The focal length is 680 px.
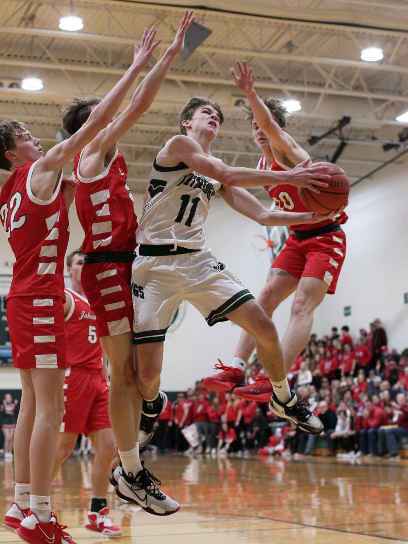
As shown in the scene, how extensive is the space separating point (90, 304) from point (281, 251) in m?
1.91

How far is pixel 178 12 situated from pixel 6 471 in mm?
9812

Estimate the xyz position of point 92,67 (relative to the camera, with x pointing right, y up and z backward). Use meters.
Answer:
(-2.49, 4.56, -15.11)

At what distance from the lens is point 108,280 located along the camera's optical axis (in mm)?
4477

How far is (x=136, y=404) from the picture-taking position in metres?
4.63

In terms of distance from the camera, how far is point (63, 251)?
434cm

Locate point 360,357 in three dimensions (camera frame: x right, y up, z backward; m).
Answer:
(4.37, -2.39, -18.97)

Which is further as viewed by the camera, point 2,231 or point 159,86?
point 2,231

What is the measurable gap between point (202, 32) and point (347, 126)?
14248 mm

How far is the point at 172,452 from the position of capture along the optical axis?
21000 millimetres

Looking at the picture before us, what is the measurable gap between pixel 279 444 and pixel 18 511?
14.1m

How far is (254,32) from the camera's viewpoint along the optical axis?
15.6 m

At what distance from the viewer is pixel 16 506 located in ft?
13.9

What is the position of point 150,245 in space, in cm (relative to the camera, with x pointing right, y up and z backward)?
(-35, 17, -446)

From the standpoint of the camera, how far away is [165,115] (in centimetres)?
1950

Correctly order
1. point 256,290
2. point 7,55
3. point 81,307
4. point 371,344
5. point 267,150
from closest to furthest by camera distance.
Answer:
point 267,150 < point 81,307 < point 7,55 < point 371,344 < point 256,290

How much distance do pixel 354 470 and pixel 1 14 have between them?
38.6ft

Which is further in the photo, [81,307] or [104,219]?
[81,307]

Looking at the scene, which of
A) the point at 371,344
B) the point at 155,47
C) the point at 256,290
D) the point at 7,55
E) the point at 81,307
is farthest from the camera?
the point at 256,290

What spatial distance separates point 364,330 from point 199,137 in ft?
52.5

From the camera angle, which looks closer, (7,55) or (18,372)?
(7,55)

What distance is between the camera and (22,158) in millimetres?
4566

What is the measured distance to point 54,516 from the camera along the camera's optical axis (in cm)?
410
